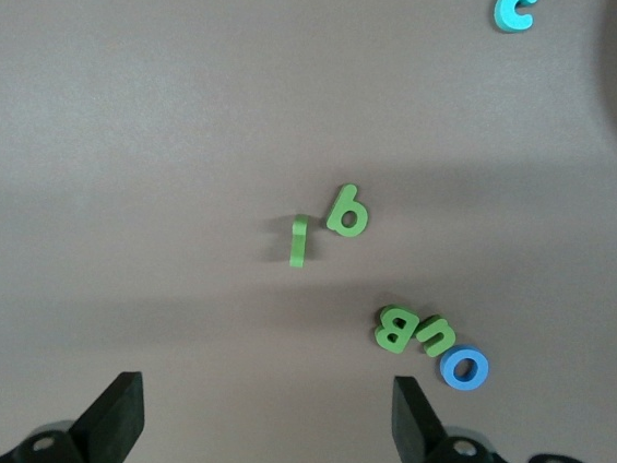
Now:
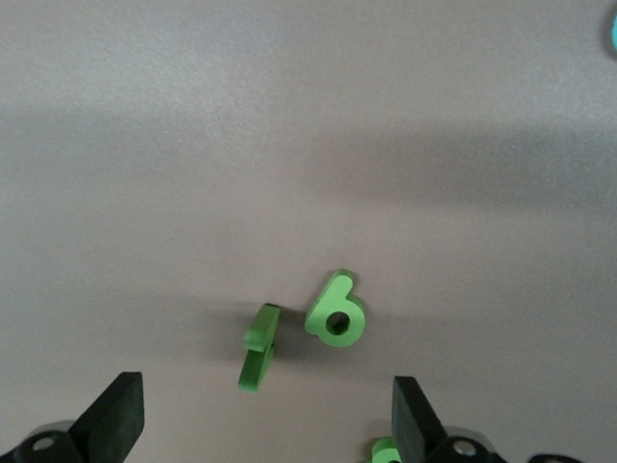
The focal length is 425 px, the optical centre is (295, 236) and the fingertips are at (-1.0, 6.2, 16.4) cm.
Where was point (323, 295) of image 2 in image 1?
[338, 199]
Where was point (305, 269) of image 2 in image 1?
[321, 186]
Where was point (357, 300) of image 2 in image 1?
[360, 203]
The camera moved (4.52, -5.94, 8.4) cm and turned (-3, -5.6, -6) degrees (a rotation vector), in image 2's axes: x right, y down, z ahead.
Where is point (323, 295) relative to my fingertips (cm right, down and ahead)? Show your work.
In image 1: (338, 199)
Lens distortion: small
With the camera's turn undone = (338, 199) rotated by (3, 5.6, 6) degrees = (386, 183)
Disparity in y = 183 − 295 = -112 px
Pixels from centre = 183 − 236 = -53 px
Depth = (focal length × move down − pixels from centre × move ahead) ÷ disparity = (425 × (-5.94) − (-53) × 8.4) ÷ (-112) = (-2524.5 − (-445.2)) ÷ (-112) = -2079.3 ÷ (-112) = 18.6 cm
Right of the camera = (x − centre x) × depth ÷ focal length = (323 − 295) × 18.6 ÷ 425 = 1.2 cm
Down from the camera = (y − centre y) × depth ÷ focal length = (295 − 236) × 18.6 ÷ 425 = 2.6 cm
Offset = (right, down, depth) − fingertips = (1.2, 2.6, 18.6) − (-1.0, 6.2, 16.4) = (2.2, -3.6, 2.2) cm
Between the fingers? no
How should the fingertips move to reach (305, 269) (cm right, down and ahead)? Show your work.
In image 1: (321, 186)
Lens distortion: small
With the camera's turn undone = (321, 186) rotated by (3, 5.6, 6) degrees = (370, 168)
Disparity in y = 168 − 269 = -101 px
Pixels from centre = 168 − 236 = -68 px
Depth = (focal length × move down − pixels from centre × move ahead) ÷ disparity = (425 × (-5.94) − (-68) × 8.4) ÷ (-101) = (-2524.5 − (-571.2)) ÷ (-101) = -1953.3 ÷ (-101) = 19.3 cm
Right of the camera = (x − centre x) × depth ÷ focal length = (305 − 295) × 19.3 ÷ 425 = 0.5 cm
Down from the camera = (y − centre y) × depth ÷ focal length = (269 − 236) × 19.3 ÷ 425 = 1.5 cm
Offset = (right, down, depth) − fingertips = (0.5, 1.5, 19.3) − (-1.0, 6.2, 16.4) = (1.5, -4.7, 2.9) cm
Between the fingers? no
